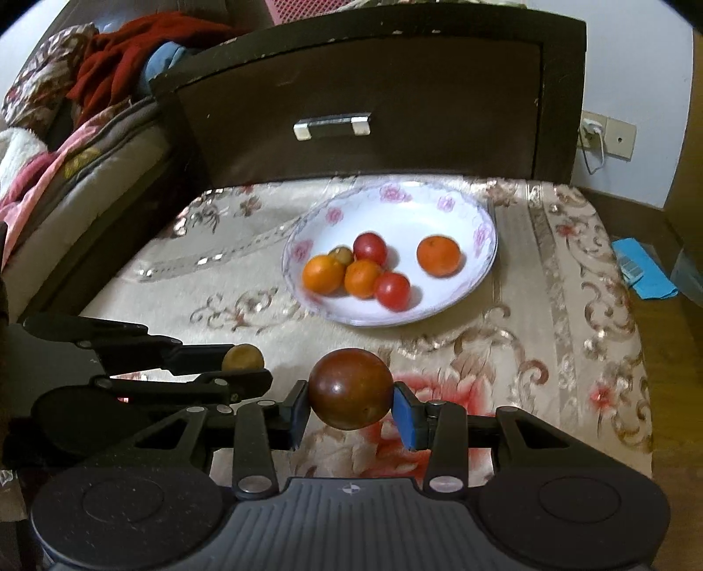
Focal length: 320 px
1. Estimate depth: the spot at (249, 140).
Estimated at 36.9 centimetres.
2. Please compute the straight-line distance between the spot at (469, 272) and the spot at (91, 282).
Roughly 43.8 centimetres in a straight line.
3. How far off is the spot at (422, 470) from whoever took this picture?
17.1 centimetres or so.
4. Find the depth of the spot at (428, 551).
4.0 centimetres, roughly.
